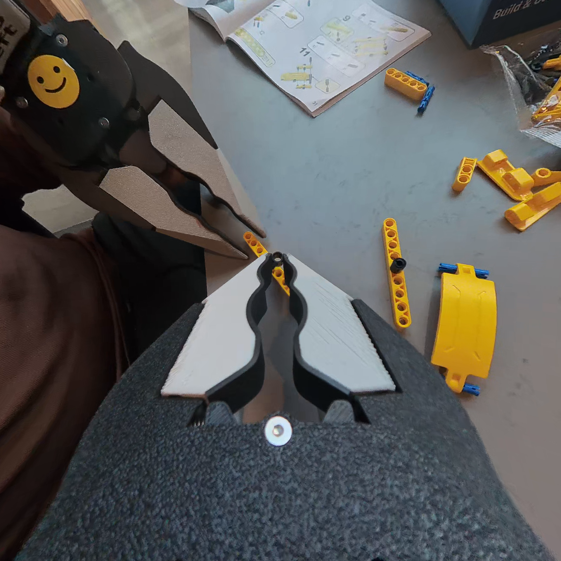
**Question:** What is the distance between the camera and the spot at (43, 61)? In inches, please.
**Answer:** The camera is 5.1 in from the spot at (43, 61).

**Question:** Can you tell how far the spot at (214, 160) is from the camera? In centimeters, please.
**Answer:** Looks like 15.1 cm.

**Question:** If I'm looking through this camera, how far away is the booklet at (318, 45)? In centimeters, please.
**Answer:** About 23.5 cm.

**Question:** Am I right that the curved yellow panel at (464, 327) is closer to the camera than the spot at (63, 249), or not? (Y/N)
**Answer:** Y

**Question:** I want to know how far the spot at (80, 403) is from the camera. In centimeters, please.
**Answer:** Close to 22.7 cm.

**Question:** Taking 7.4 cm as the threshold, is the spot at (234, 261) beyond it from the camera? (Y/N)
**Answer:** Y

